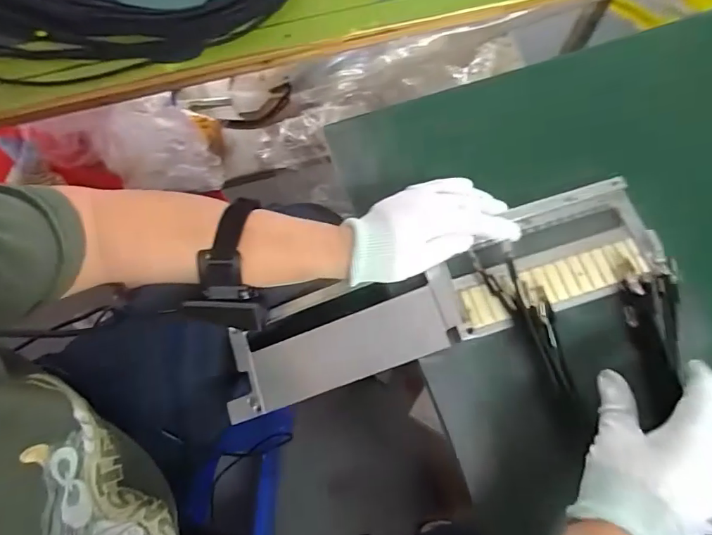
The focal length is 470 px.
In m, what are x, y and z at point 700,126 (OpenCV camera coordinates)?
(0.413, -0.169, 0.563)

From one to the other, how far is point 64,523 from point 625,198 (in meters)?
0.515

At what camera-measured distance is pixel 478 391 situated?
40.9 centimetres

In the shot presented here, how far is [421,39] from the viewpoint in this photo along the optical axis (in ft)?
1.943

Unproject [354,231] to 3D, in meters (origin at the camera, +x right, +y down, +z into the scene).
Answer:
(-0.001, -0.030, 0.394)

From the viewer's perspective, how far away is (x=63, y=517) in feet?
0.946

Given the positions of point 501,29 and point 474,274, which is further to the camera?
point 501,29

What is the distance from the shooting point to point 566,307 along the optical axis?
1.361 feet

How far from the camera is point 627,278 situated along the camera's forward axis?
40.9cm

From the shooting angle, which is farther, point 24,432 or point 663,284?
point 663,284

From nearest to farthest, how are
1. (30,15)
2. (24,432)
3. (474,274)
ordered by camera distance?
(24,432), (474,274), (30,15)

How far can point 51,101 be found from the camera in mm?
475

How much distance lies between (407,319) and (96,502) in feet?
0.885

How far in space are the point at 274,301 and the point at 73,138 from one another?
0.593 meters

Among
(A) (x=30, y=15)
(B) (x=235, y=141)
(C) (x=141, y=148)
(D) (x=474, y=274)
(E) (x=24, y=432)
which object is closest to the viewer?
(E) (x=24, y=432)

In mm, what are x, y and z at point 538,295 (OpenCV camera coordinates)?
(159, 24, 408)

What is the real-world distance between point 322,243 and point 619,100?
43.8cm

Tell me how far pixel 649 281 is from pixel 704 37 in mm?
301

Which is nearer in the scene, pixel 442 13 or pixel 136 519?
pixel 136 519

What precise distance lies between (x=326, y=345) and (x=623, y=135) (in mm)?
475

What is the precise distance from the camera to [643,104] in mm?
571

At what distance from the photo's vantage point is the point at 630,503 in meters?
0.286

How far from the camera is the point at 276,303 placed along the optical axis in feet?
1.433
